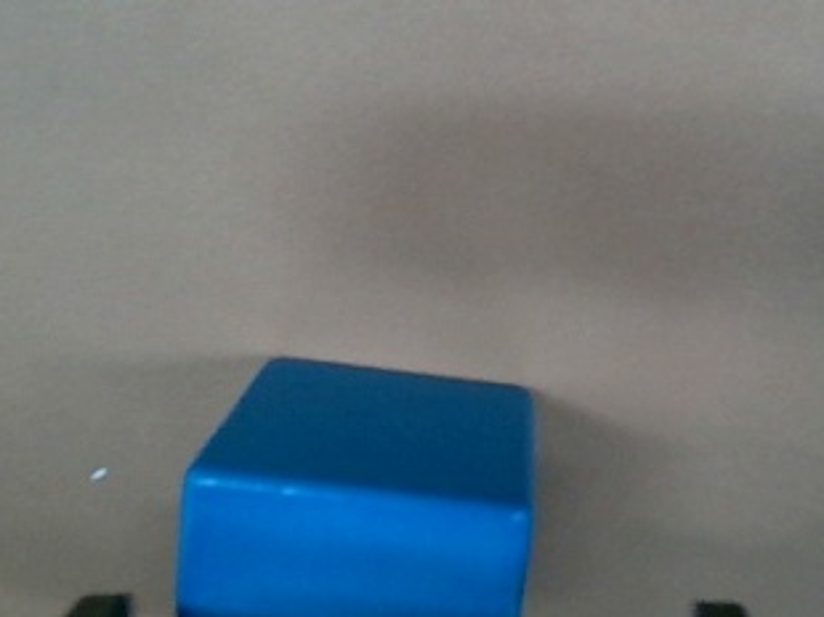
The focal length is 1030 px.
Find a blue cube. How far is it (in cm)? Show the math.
Position in the image: (349, 575)
Edge pixels: (176, 558), (521, 601)
Span in the image = √((521 - 176)² + (601 - 558)²) = 348 px
Actual span ≈ 4.8 cm
Distance = focal length × actual span / span in the image = 1030 × 4.8 / 348 = 14.2 cm
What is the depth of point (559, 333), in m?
0.182
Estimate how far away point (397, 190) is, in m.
0.176
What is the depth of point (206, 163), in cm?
17.6
